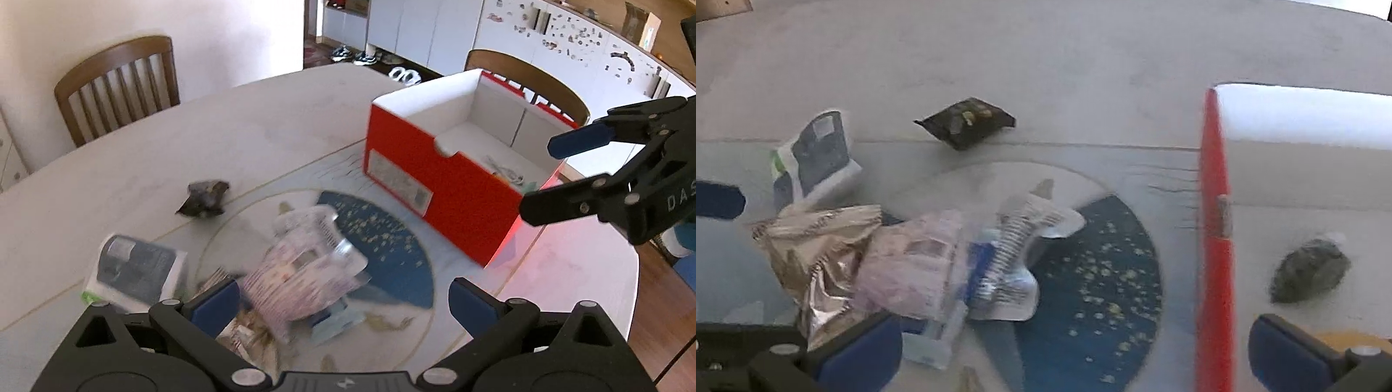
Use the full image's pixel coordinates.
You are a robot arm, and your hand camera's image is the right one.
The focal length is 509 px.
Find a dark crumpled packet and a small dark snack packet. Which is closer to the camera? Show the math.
Dark crumpled packet: at (1311, 271), depth ~ 30.1 cm
Small dark snack packet: at (965, 122), depth ~ 41.3 cm
Depths: 30.1 < 41.3
Closer to the camera: dark crumpled packet
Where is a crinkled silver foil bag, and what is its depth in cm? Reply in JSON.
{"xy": [822, 249], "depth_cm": 29.0}
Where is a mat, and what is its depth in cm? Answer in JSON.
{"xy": [1090, 314], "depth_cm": 32.1}
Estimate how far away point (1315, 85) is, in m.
0.448
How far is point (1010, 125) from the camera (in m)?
0.436
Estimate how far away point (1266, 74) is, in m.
0.466
